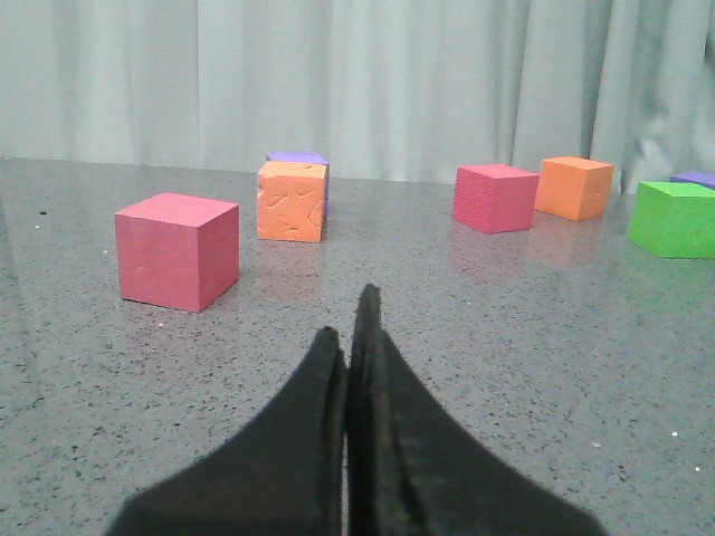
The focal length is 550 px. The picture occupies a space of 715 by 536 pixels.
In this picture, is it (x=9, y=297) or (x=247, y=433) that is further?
(x=9, y=297)

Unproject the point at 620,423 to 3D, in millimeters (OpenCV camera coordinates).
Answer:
(132, 91, 279)

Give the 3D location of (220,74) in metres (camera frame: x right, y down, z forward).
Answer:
(-0.187, -0.230, 0.748)

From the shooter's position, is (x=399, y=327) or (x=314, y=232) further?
(x=314, y=232)

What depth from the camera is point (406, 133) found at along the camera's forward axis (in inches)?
30.40

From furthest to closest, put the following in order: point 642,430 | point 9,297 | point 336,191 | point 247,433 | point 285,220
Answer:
point 336,191
point 285,220
point 9,297
point 642,430
point 247,433

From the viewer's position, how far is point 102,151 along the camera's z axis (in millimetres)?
783

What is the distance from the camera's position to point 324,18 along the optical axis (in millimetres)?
734

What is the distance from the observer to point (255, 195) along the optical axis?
0.662m

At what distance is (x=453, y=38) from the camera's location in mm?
733

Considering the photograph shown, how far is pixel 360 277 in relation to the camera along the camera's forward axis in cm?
43.8

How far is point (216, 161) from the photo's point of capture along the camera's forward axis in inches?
30.76

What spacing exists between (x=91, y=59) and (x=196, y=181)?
23.1 cm

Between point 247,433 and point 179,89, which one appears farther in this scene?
point 179,89

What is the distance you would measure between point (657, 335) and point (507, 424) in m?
0.165

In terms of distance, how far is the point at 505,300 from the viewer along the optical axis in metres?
0.412

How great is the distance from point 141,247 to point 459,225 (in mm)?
346

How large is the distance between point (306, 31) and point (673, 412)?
627 millimetres

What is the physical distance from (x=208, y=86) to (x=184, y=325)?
0.491 m

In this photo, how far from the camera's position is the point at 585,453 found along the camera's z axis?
0.842 ft

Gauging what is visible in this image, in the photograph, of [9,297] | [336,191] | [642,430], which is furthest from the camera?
[336,191]

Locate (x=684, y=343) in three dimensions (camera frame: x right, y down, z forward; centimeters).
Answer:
(21.5, 6.6, 36.5)

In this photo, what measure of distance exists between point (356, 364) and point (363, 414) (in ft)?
0.072
